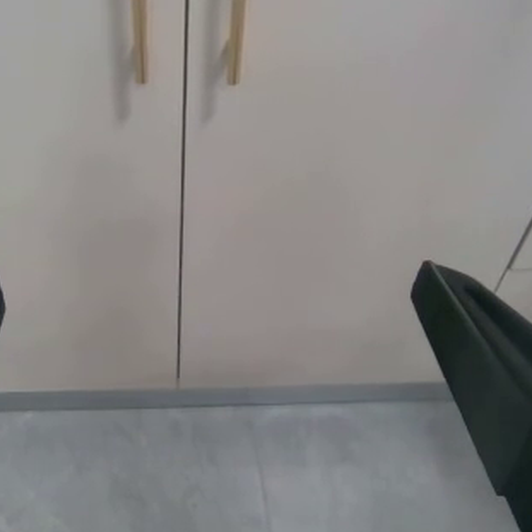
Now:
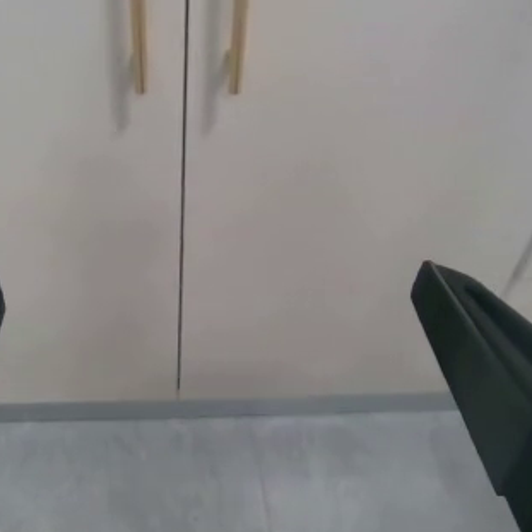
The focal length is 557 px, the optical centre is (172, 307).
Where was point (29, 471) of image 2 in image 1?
[31, 459]
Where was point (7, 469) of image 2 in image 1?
[9, 458]
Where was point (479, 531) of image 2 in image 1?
[478, 525]
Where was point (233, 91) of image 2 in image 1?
[232, 82]
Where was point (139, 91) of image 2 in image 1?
[140, 81]
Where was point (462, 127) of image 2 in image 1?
[457, 118]
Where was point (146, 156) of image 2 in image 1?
[146, 147]
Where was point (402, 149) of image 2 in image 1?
[398, 140]
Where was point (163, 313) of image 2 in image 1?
[163, 303]
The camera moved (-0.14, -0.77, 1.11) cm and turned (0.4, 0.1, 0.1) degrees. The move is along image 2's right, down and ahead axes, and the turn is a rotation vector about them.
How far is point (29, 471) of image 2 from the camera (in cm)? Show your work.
Match in image 1: (31, 459)
Lens distortion: small
With the camera's turn undone = (31, 459) rotated by (-0.4, -0.1, -0.1) degrees = (30, 464)
Parallax in y = 464 - 471 = -7 px, too small to triangulate
Depth ≈ 86.8 cm
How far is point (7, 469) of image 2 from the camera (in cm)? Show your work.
Match in image 1: (9, 458)
Lens distortion: small
With the camera's turn undone = (9, 458) rotated by (-0.4, -0.1, -0.1) degrees = (8, 463)
Parallax in y = 463 - 469 = -6 px, too small to triangulate
Depth ≈ 86.9 cm
